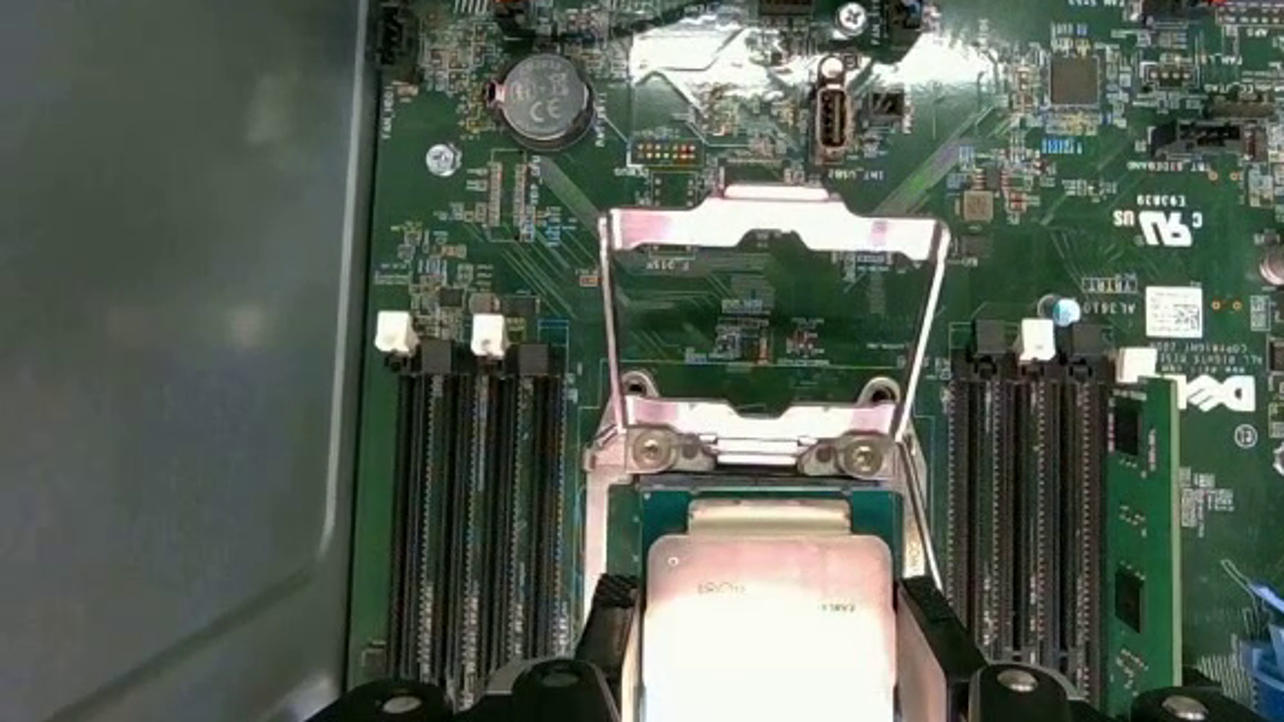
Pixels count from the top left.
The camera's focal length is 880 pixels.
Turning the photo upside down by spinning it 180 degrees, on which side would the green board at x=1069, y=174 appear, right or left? left
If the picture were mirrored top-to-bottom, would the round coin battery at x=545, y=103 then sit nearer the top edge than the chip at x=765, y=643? no
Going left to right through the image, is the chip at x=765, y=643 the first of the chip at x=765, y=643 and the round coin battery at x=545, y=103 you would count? no
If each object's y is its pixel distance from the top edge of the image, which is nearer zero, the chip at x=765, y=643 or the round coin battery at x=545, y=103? the round coin battery
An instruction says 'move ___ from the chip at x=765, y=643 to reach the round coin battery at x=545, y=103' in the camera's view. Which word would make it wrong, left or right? right
